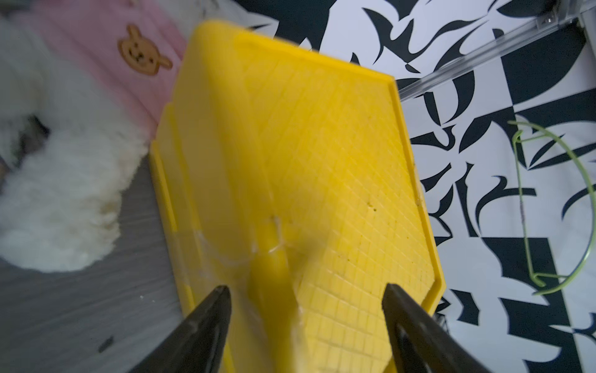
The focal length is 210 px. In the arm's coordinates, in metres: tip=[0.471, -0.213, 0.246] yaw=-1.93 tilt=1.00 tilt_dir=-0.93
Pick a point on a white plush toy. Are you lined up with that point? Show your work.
White plush toy: at (60, 195)
Spot straight below the gripper: (300, 296)
Gap right in the image ~ -0.109 m
Gap up in the image ~ 0.056 m
Image right, in the arm's axes = (cos(yaw), sin(yaw)) = (cos(-1.93), sin(-1.93)) = (-0.352, -0.936)
Image up, in the arm's axes = (-sin(yaw), cos(yaw)) = (0.936, -0.352)
Move = gap right * image right + gap up * image up = -0.109 * (-0.352, -0.936) + 0.056 * (0.936, -0.352) = (0.091, 0.082) m
New position = tip + move = (0.471, -0.213) + (0.091, 0.082) = (0.562, -0.131) m
Distance to move = sqrt(0.091**2 + 0.082**2) = 0.122 m
Lined up (within 0.02 m)? 0.122 >= 0.02, so no
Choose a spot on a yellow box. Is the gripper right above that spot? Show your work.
Yellow box: at (295, 216)
Spot straight below the gripper: (300, 296)
Gap right in the image ~ -0.005 m
Gap up in the image ~ 0.034 m
Image right, in the arm's axes = (cos(yaw), sin(yaw)) = (cos(-1.93), sin(-1.93)) = (-0.352, -0.936)
Image up, in the arm's axes = (-sin(yaw), cos(yaw)) = (0.936, -0.352)
Move = gap right * image right + gap up * image up = -0.005 * (-0.352, -0.936) + 0.034 * (0.936, -0.352) = (0.034, -0.007) m
New position = tip + move = (0.471, -0.213) + (0.034, -0.007) = (0.505, -0.220) m
Distance to move = sqrt(0.034**2 + (-0.007)**2) = 0.035 m
Lined up (within 0.02 m)? 0.035 >= 0.02, so no
